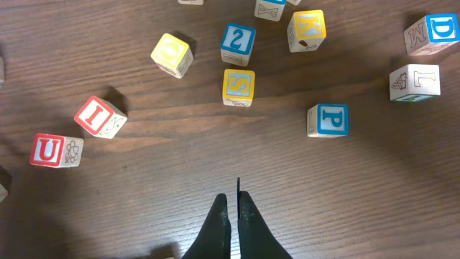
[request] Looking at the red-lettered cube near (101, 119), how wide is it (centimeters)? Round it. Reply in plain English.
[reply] Width-wise, the red-lettered cube near (101, 119) comes in at 4 cm.
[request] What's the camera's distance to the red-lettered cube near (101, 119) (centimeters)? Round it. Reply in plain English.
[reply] In camera coordinates, the red-lettered cube near (101, 119) has a depth of 22 cm.
